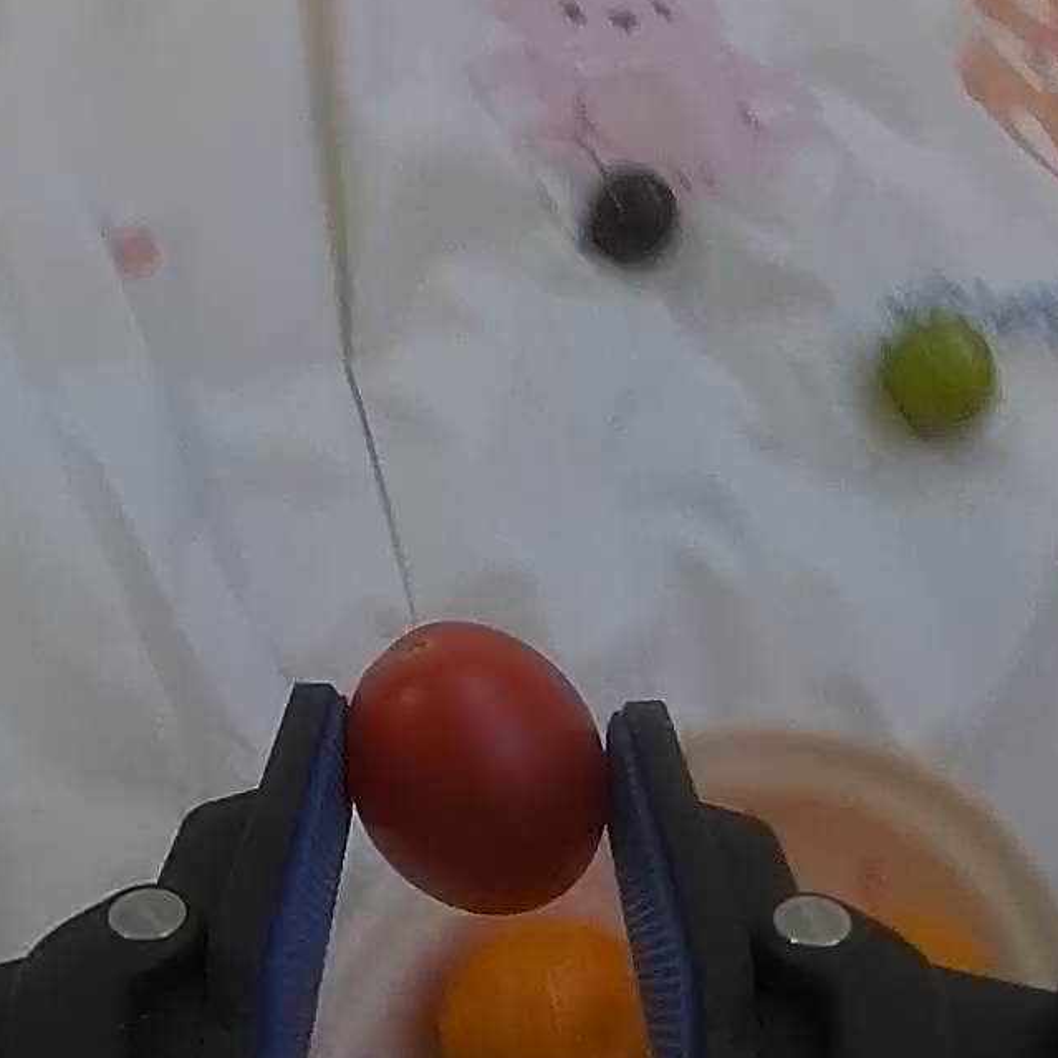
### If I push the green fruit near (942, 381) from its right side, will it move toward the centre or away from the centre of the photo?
Toward the centre

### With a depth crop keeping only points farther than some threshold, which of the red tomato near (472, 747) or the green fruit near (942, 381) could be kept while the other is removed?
The green fruit

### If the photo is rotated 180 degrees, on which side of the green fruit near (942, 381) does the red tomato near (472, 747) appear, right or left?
Right

